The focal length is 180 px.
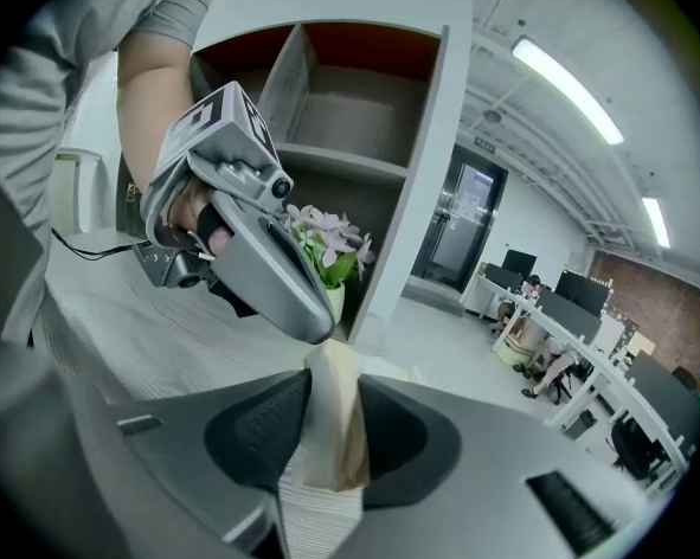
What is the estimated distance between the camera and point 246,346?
205 millimetres

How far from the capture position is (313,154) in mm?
214

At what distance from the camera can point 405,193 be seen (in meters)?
0.22

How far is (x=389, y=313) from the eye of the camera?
1.344 feet

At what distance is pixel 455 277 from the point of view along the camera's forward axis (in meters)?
2.49

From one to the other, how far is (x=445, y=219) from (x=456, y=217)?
0.16 metres

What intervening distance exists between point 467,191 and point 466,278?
126.8 centimetres

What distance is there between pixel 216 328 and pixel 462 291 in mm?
2943

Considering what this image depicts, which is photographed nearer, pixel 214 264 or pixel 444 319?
pixel 214 264

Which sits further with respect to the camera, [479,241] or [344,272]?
[479,241]

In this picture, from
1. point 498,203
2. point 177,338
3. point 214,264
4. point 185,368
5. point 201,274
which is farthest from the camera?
point 498,203

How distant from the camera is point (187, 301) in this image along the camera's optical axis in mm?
228

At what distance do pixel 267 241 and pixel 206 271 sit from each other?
0.245ft

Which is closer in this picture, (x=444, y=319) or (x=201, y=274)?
(x=201, y=274)

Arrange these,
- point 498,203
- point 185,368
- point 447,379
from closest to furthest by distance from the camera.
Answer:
point 185,368, point 447,379, point 498,203

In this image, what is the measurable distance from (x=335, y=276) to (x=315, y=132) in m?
0.31

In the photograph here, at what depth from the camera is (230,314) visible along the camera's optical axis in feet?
0.80

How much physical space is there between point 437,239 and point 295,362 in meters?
2.68

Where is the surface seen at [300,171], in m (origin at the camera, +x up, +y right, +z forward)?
(0.228, -0.102, 0.332)

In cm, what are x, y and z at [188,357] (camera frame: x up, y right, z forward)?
(-9.1, -18.6, 15.2)

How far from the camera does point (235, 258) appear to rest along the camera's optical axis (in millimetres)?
78

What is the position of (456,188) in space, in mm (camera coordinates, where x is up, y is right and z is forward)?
(1268, 1511, 2170)

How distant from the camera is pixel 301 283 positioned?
9.4 cm
